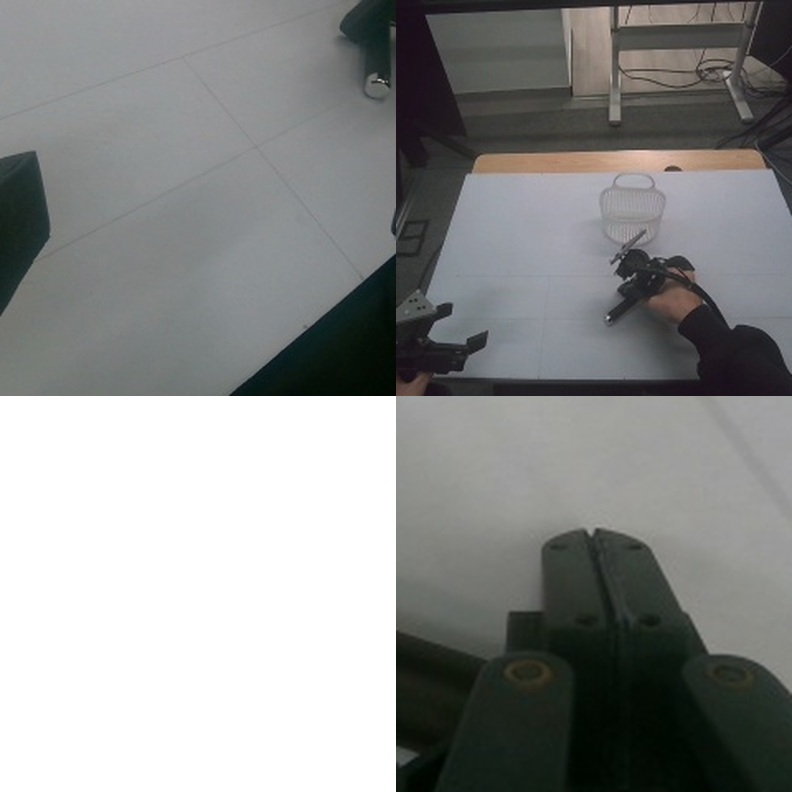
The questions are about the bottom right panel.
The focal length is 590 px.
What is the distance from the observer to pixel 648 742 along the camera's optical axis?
0.080 m

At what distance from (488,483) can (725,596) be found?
5.0 cm

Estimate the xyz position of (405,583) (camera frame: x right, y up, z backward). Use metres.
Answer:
(-0.037, 0.002, -0.112)

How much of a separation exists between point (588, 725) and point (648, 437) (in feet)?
0.197

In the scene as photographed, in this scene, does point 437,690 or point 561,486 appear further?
point 561,486

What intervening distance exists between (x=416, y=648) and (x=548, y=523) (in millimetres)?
38

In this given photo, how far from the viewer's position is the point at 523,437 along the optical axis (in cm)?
11.3

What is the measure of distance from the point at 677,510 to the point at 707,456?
0.039 feet

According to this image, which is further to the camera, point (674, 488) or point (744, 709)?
point (674, 488)

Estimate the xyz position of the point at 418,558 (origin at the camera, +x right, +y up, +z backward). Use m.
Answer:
(-0.035, 0.007, -0.112)

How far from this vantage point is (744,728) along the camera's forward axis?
6.5cm

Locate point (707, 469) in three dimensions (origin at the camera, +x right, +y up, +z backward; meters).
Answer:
(0.021, 0.024, -0.113)

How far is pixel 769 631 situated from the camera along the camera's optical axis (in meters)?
0.112

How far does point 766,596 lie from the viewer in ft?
0.369

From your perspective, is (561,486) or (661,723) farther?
(561,486)

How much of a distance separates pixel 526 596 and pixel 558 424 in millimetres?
35

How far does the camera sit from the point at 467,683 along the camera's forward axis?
8.7 centimetres

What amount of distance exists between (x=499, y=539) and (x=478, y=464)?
0.052 feet

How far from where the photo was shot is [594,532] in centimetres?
11.3

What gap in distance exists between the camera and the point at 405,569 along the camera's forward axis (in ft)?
0.368

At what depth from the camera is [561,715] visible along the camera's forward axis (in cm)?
6.5
